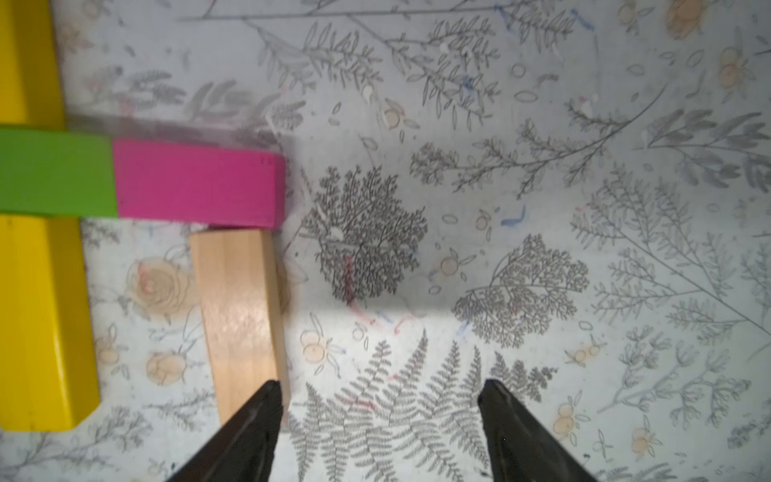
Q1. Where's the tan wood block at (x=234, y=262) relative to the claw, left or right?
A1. Left.

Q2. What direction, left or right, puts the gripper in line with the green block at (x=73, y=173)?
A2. Left.

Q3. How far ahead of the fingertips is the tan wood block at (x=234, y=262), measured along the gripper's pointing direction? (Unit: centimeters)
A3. About 4 cm.

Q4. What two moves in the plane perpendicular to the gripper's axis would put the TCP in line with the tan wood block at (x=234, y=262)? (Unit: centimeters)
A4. 6 cm left, 3 cm up.

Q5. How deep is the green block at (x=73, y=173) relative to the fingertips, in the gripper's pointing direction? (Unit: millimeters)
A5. About 39 mm.

